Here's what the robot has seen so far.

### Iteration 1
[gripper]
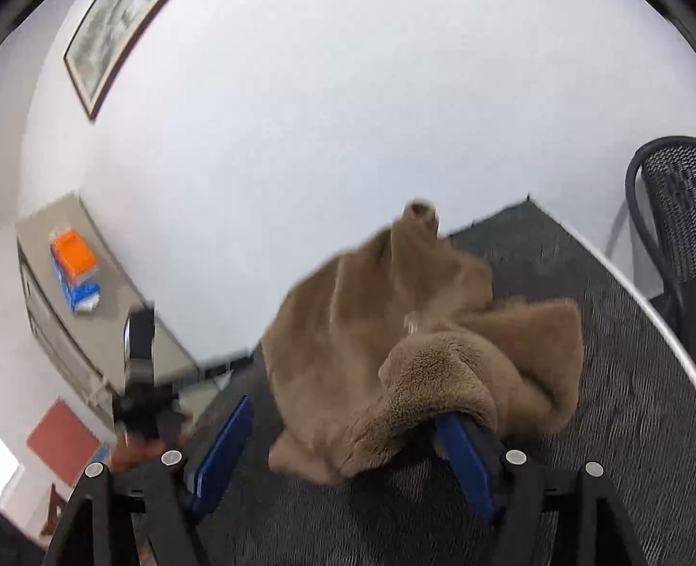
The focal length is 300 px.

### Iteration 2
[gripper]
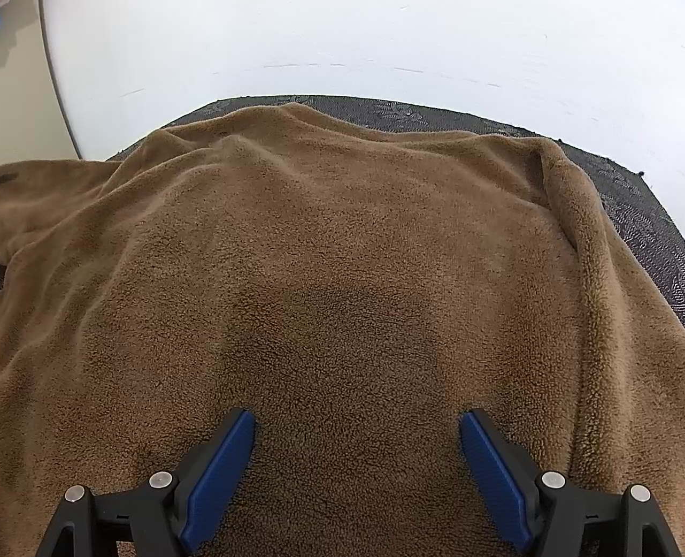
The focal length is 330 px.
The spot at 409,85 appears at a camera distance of 43.3 centimeters.
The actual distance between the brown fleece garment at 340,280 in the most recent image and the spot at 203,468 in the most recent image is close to 10.2 centimeters.
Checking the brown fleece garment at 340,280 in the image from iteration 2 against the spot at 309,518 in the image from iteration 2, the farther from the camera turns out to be the brown fleece garment at 340,280 in the image from iteration 2.
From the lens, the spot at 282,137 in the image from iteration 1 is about 68.9 centimeters away.
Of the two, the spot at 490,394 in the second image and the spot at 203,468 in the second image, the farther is the spot at 490,394 in the second image.
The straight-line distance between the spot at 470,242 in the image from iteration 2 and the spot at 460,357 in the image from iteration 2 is 7.3 centimeters.
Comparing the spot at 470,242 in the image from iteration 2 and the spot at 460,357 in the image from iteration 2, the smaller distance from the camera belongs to the spot at 460,357 in the image from iteration 2.
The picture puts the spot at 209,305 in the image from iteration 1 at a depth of 105.8 centimeters.
